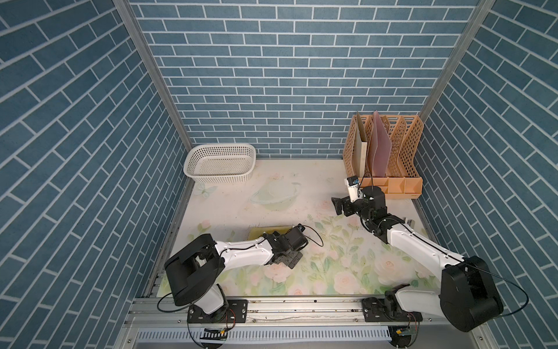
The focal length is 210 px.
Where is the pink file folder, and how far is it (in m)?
(379, 144), 0.937 m
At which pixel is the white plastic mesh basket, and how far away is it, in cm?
(207, 164), 120.5 cm
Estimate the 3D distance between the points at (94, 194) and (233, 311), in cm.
57.0
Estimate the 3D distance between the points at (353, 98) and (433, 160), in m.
0.471
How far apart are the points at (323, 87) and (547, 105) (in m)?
0.683
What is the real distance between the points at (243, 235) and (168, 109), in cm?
67.4
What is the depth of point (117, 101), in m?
0.697
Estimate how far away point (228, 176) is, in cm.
104.9
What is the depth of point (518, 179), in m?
0.621
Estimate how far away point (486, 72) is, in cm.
72.4
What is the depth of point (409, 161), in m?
1.130
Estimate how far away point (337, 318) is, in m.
0.743
